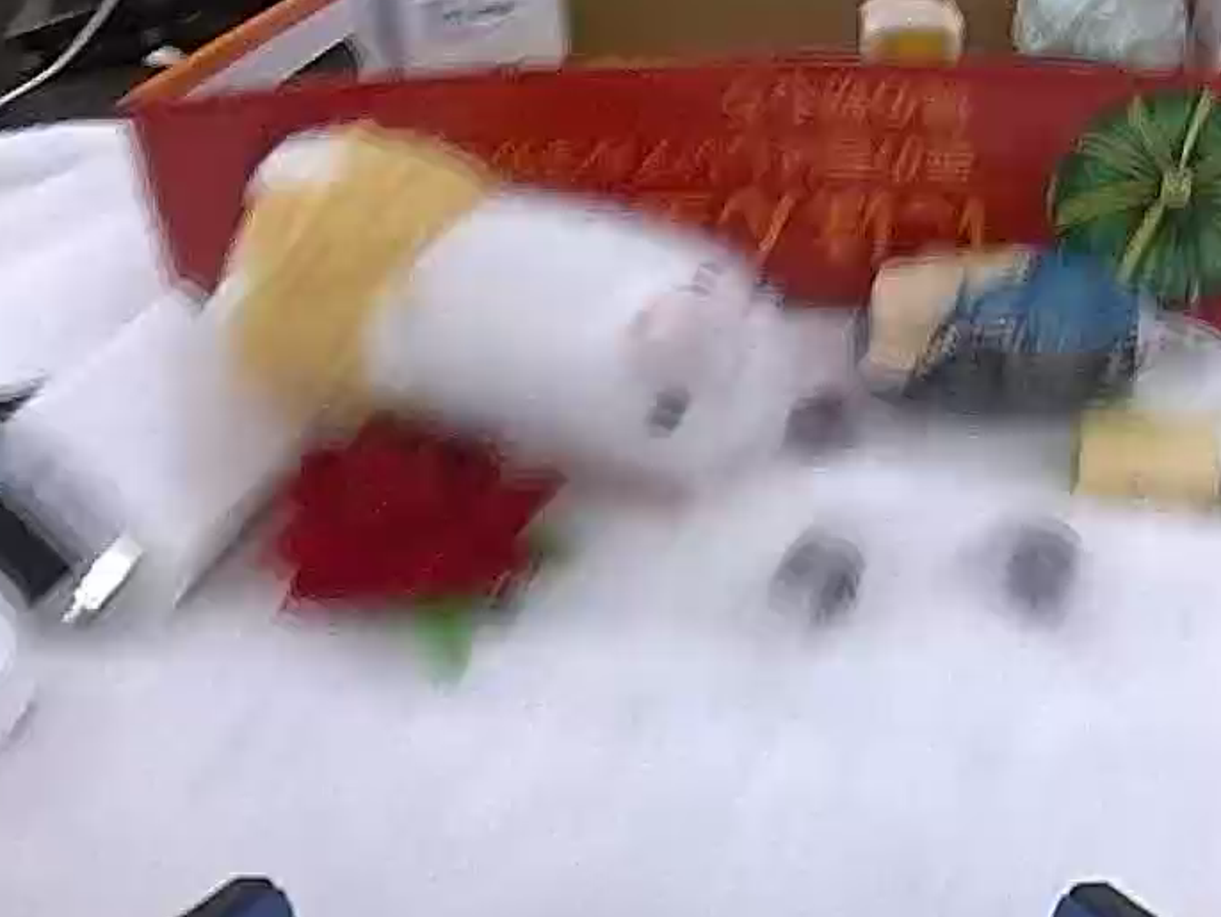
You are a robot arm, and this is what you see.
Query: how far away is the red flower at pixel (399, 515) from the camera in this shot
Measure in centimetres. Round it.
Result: ~26 cm
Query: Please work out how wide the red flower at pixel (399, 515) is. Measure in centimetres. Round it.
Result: ~3 cm
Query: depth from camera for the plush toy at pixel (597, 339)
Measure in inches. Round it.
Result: ~10 in
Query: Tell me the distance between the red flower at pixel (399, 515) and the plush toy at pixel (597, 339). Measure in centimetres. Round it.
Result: ~5 cm
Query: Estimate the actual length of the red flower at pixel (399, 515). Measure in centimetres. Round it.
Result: ~5 cm
